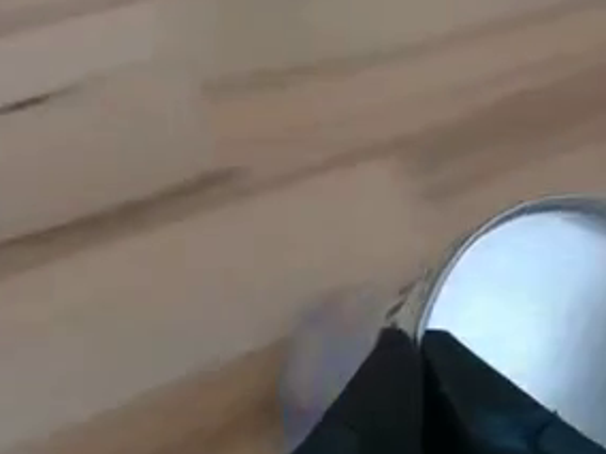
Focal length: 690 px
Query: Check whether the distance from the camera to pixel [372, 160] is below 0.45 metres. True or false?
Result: True
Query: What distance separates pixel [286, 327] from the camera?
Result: 0.212 metres
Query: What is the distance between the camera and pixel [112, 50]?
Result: 0.222 metres
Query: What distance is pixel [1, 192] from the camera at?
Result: 0.209 metres
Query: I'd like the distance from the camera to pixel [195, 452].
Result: 0.201 metres
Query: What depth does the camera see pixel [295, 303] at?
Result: 0.213 metres
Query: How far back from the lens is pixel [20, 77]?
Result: 0.216 metres
